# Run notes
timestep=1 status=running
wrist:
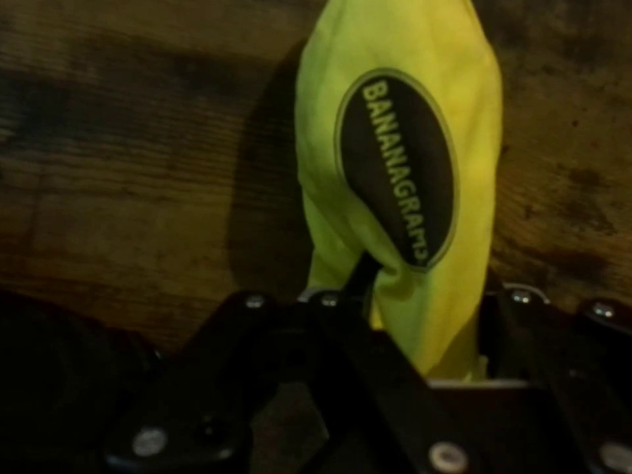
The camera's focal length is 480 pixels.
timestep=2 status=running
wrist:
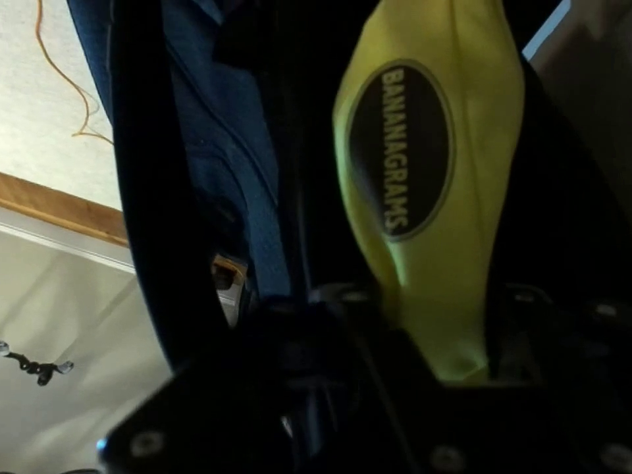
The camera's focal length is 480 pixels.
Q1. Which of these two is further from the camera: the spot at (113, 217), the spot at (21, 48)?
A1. The spot at (113, 217)

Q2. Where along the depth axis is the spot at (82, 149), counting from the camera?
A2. 231.3 cm

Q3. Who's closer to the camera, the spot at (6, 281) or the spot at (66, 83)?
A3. The spot at (66, 83)

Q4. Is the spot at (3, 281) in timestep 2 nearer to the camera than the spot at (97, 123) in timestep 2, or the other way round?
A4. The spot at (97, 123) in timestep 2

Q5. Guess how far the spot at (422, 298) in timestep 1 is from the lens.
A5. 13.0 cm

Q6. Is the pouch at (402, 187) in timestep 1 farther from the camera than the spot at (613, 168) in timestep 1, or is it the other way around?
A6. The spot at (613, 168) in timestep 1

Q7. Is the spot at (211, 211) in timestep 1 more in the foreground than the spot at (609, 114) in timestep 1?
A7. Yes

